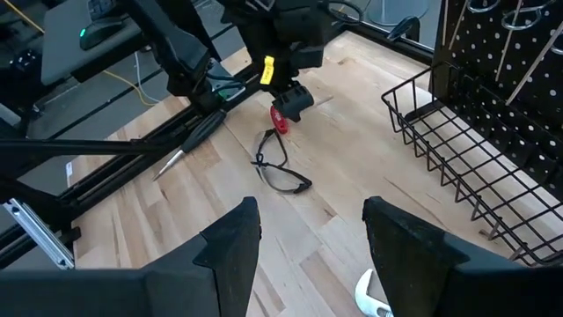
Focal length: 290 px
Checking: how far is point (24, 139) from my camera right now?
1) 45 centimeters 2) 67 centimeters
1) 45 centimeters

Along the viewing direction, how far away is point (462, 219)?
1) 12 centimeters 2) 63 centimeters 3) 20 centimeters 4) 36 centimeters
4) 36 centimeters

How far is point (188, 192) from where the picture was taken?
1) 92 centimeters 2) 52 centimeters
2) 52 centimeters

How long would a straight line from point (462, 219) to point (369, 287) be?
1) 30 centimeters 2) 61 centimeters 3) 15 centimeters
3) 15 centimeters

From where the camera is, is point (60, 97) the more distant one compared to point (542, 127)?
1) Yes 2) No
1) Yes

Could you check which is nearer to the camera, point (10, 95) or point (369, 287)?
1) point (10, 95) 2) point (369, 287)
2) point (369, 287)

